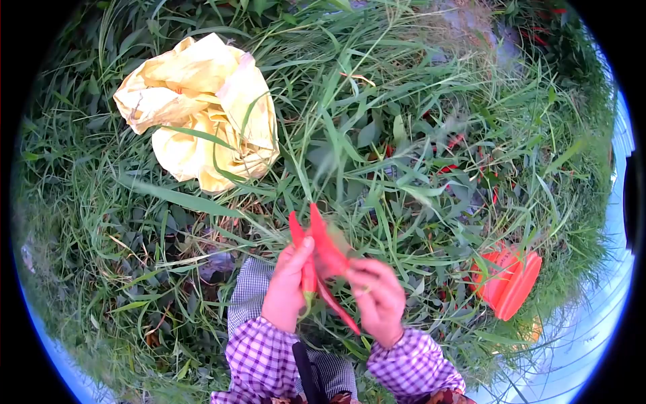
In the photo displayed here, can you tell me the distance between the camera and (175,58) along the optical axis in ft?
0.564

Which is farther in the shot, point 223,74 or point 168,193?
point 223,74

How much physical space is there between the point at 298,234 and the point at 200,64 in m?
0.301

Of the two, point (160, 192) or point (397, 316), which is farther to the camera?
point (397, 316)

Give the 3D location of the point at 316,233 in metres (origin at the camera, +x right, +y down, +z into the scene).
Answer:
(-0.013, 0.046, 0.310)

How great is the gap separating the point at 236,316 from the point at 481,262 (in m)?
0.536

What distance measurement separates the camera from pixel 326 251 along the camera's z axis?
280 mm

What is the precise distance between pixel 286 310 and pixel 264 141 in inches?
11.45

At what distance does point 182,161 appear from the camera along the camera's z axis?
348mm

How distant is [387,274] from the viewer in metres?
0.252

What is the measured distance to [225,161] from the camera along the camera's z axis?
1.096 ft

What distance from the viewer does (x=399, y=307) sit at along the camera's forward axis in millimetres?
229

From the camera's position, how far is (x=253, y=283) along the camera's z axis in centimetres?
41.6

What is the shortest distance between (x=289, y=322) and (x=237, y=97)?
13.02 inches

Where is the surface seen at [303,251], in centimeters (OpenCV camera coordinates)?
(-3.0, 6.7, 27.9)

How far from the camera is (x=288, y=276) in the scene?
10.72 inches

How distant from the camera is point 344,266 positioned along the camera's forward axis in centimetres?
25.9

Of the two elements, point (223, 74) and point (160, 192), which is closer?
point (160, 192)

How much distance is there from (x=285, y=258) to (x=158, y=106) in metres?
0.300

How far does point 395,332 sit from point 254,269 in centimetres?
33.2

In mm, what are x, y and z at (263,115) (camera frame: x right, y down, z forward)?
(-114, -161, 344)
